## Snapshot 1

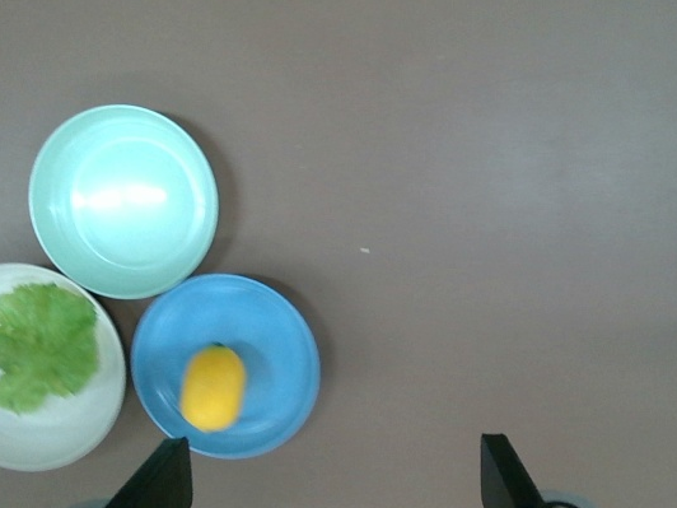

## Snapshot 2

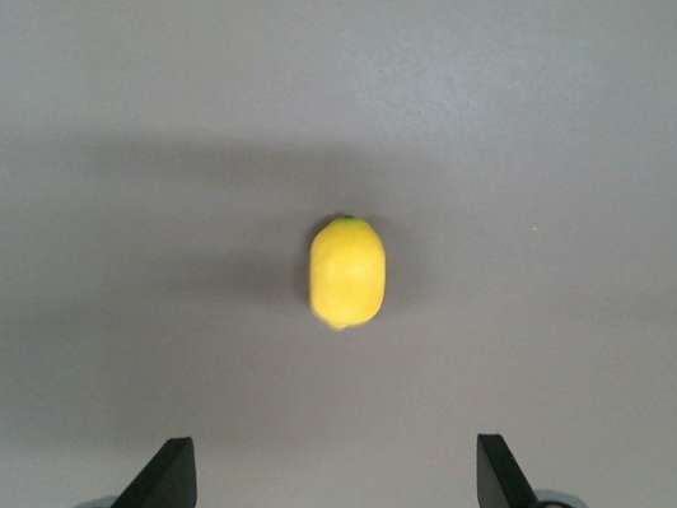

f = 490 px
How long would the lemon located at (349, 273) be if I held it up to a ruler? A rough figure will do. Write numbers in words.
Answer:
three inches
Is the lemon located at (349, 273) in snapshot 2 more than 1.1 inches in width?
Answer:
yes
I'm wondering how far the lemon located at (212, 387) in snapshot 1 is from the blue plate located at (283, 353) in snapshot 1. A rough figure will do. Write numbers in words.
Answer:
three inches
